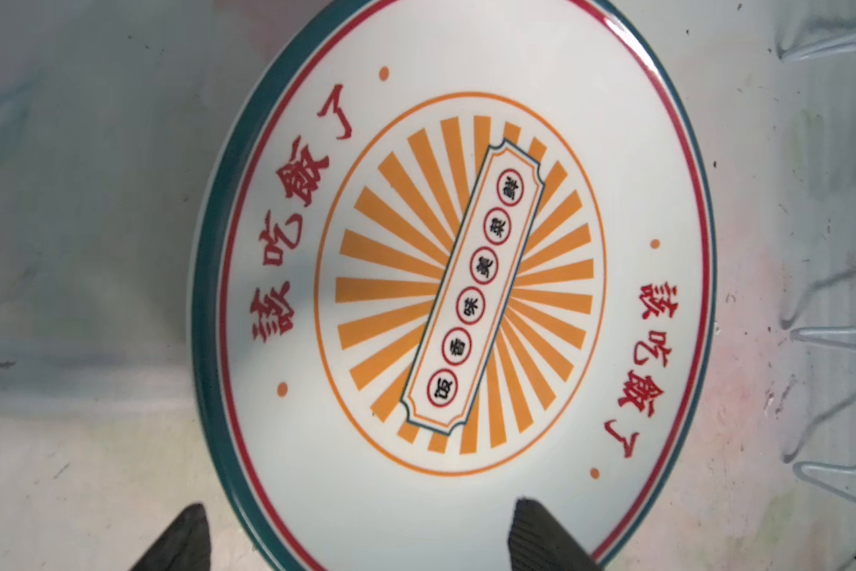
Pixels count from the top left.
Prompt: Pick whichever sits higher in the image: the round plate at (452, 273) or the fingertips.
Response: the round plate at (452, 273)

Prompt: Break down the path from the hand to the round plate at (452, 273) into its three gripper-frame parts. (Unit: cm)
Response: right by 3.2 centimetres / up by 1.1 centimetres / forward by 7.6 centimetres

